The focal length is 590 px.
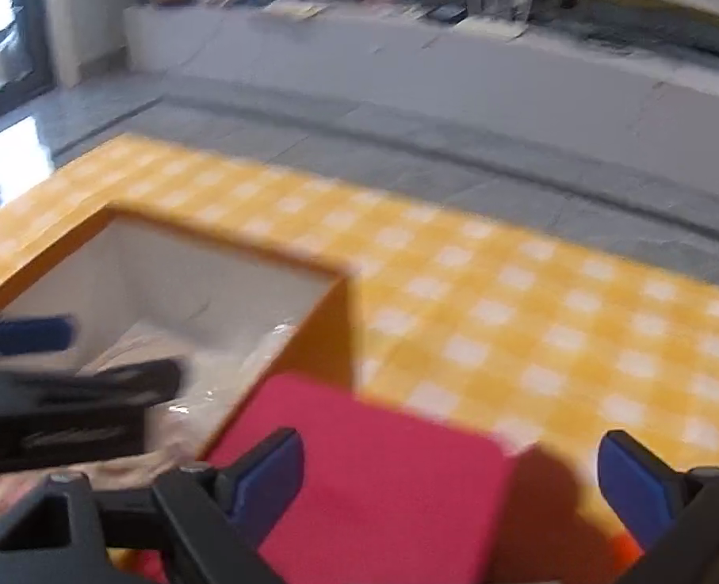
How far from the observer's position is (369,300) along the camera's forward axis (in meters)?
0.491

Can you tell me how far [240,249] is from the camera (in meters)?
0.370

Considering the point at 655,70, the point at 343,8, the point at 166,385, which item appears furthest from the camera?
the point at 343,8

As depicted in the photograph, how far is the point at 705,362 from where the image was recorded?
1.357ft

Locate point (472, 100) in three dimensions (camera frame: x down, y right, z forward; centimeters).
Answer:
(-57.9, 32.8, 169.2)

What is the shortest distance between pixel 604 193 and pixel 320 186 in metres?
1.050

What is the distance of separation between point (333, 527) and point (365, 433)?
0.046 meters

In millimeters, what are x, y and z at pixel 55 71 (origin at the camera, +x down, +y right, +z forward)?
(-1006, -1458, 2368)

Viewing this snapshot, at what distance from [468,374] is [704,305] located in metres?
0.239

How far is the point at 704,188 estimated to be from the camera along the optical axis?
143.2cm

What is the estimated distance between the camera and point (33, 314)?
0.370 metres

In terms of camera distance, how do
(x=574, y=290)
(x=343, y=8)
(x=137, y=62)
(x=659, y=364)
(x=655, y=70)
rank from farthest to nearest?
(x=137, y=62), (x=343, y=8), (x=655, y=70), (x=574, y=290), (x=659, y=364)

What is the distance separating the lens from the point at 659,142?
144.3cm

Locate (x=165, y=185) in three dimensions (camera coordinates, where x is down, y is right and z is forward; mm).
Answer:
(-124, -233, 669)

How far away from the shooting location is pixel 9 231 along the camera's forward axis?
0.614m

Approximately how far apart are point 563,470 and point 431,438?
12.6 centimetres

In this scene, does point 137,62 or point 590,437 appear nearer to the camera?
point 590,437

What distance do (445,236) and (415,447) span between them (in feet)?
1.161

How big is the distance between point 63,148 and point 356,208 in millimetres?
1644

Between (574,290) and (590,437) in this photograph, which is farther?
(574,290)

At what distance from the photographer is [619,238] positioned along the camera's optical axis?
1.278 metres

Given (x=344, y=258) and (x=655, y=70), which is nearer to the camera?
(x=344, y=258)

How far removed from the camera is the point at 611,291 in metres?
0.490
